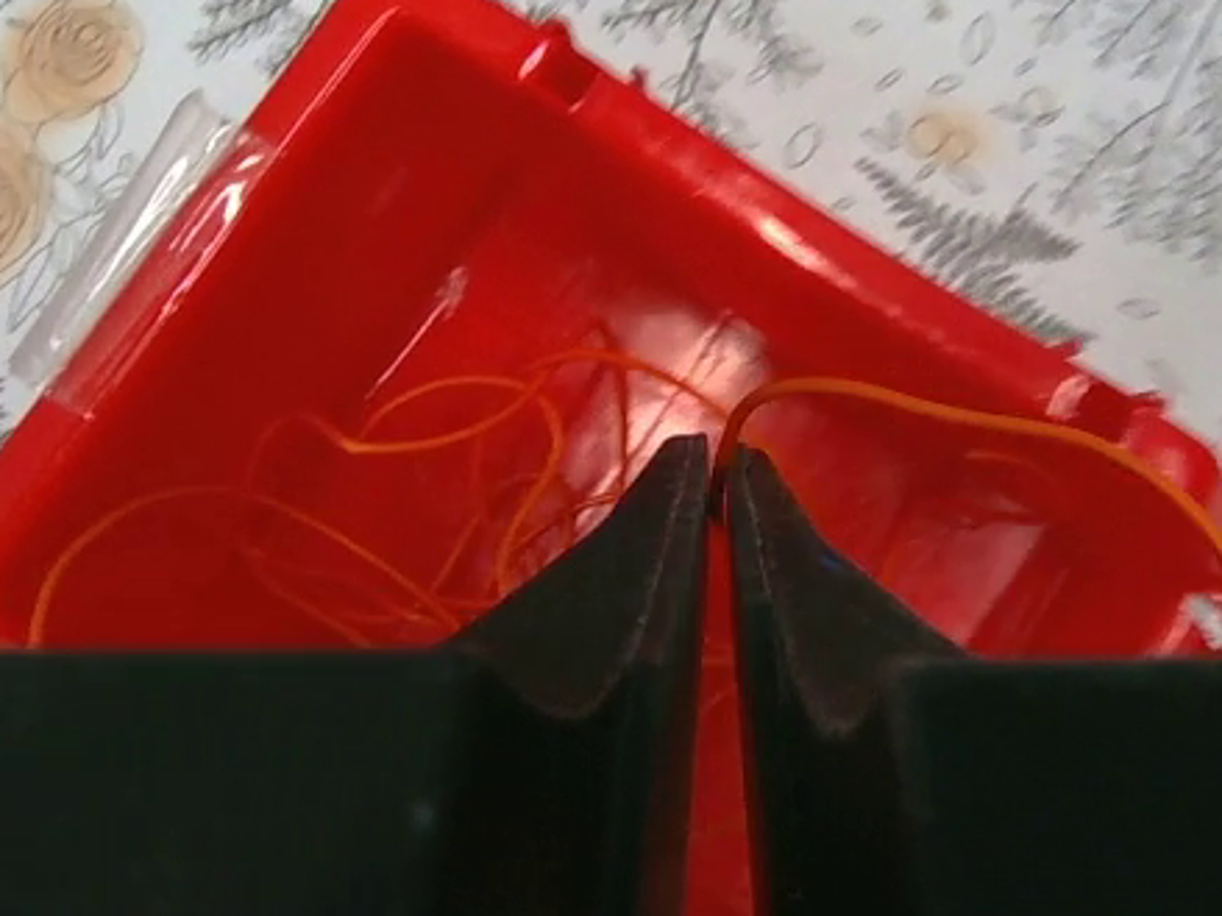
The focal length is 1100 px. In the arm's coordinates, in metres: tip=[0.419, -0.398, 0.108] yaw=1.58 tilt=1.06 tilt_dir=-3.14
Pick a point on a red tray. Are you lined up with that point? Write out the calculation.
Red tray: at (449, 199)
Going straight down, the gripper lands at: (717, 492)
Gap right in the image ≈ -0.050 m
Gap up in the image ≈ 0.051 m
Image right, in the arm's axes = (cos(yaw), sin(yaw)) = (cos(1.58), sin(1.58)) = (-0.009, 1.000)
Image up, in the arm's axes = (-sin(yaw), cos(yaw)) = (-1.000, -0.009)
Move = gap right × image right + gap up × image up = -0.050 × (-0.009, 1.000) + 0.051 × (-1.000, -0.009) = (-0.051, -0.050) m
Target = tip + move = (0.419, -0.398) + (-0.051, -0.050) = (0.368, -0.448) m
Length of the move = √((-0.051)² + (-0.050)²) = 0.071 m
Lined up (within 0.02 m)? 0.071 ≥ 0.02, so no
